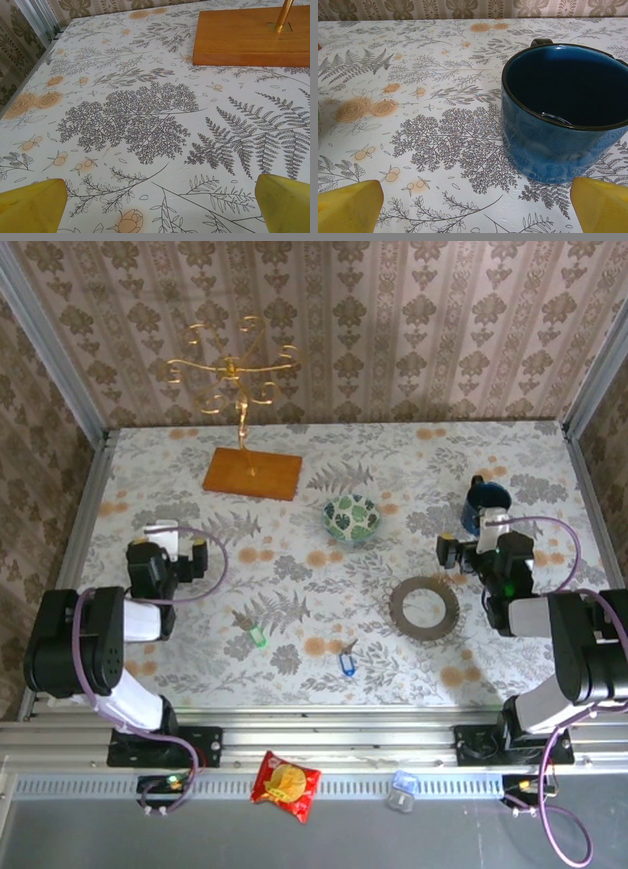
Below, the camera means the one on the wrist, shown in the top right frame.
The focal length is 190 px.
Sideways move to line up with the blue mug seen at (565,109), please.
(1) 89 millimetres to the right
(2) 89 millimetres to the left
(1) 89 millimetres to the right

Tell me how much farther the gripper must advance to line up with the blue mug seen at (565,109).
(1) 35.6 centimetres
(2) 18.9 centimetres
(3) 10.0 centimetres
(3) 10.0 centimetres

